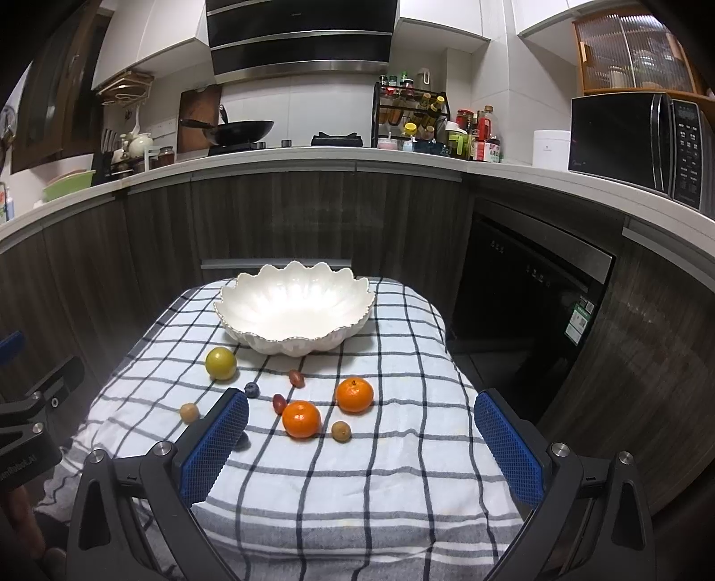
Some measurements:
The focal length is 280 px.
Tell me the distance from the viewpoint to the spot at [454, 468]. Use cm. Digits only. 25.0
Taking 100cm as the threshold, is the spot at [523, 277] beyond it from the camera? No.
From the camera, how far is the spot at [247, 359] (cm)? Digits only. 40.7
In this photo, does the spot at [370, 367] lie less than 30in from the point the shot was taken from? Yes.
